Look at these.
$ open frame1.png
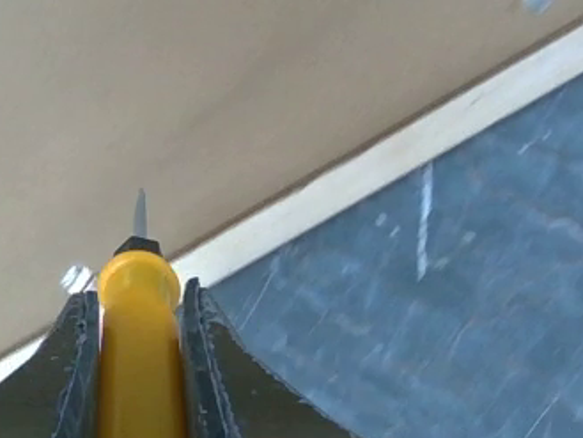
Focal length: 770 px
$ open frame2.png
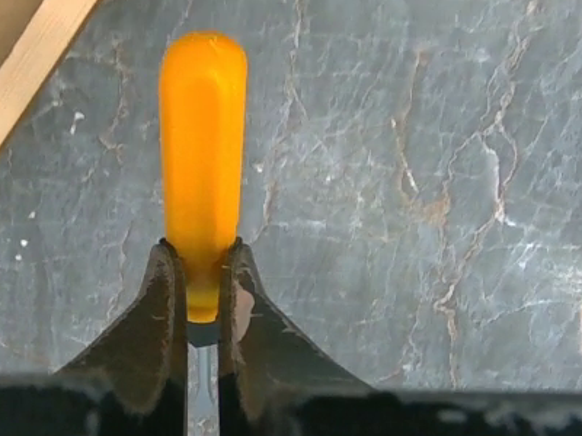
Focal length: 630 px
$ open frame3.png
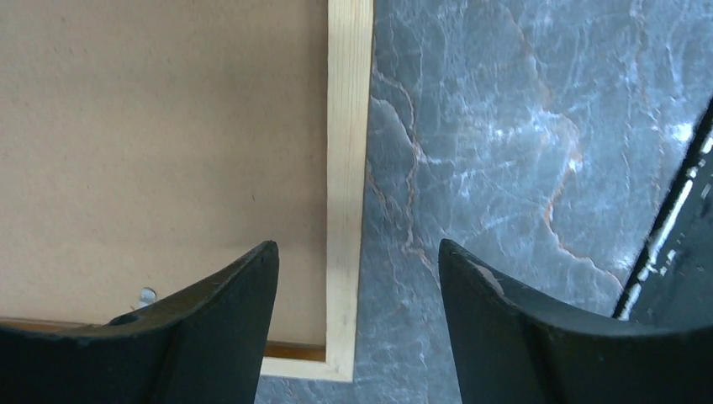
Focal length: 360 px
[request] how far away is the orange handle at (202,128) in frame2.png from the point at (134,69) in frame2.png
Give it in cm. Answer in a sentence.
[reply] The orange handle at (202,128) in frame2.png lies at a distance from the point at (134,69) in frame2.png of about 13.5 centimetres.
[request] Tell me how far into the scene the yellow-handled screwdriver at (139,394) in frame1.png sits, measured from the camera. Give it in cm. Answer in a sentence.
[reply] The yellow-handled screwdriver at (139,394) in frame1.png sits 9.1 centimetres from the camera.
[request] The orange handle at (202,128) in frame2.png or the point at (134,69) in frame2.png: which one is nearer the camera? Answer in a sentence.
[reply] Between the orange handle at (202,128) in frame2.png and the point at (134,69) in frame2.png, the one that comes first in depth is the orange handle at (202,128) in frame2.png.
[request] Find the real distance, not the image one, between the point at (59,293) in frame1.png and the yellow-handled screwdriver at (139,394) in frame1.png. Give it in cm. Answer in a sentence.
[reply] Going straight from the point at (59,293) in frame1.png to the yellow-handled screwdriver at (139,394) in frame1.png covers 20.7 centimetres.
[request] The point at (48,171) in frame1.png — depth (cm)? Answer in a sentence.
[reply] Looking through the camera, the point at (48,171) in frame1.png is about 27.9 centimetres away.
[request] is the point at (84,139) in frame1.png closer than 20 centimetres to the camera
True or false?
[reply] False.
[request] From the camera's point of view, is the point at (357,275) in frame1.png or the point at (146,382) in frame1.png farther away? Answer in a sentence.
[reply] Comparing how far the point at (146,382) in frame1.png and the point at (357,275) in frame1.png are from the camera, the farther is the point at (357,275) in frame1.png.
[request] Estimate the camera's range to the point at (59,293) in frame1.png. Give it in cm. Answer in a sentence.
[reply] Looking through the camera, the point at (59,293) in frame1.png is about 28.6 centimetres away.
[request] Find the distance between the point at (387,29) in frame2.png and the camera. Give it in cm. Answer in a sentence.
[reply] In camera coordinates, the point at (387,29) in frame2.png has a depth of 24.1 centimetres.
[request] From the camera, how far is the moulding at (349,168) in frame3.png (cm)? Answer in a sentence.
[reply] Seen from the camera, the moulding at (349,168) in frame3.png lies at a depth of 15.3 centimetres.
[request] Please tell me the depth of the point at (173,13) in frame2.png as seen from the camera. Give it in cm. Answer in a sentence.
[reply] Relative to the camera, the point at (173,13) in frame2.png sits at a depth of 22.8 centimetres.
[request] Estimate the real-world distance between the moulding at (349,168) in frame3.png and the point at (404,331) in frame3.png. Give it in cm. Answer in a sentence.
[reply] Going straight from the moulding at (349,168) in frame3.png to the point at (404,331) in frame3.png covers 10.6 centimetres.
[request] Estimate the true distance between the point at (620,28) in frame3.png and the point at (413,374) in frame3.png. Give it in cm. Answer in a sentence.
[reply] The estimated distance from the point at (413,374) in frame3.png to the point at (620,28) in frame3.png is 20.1 centimetres.
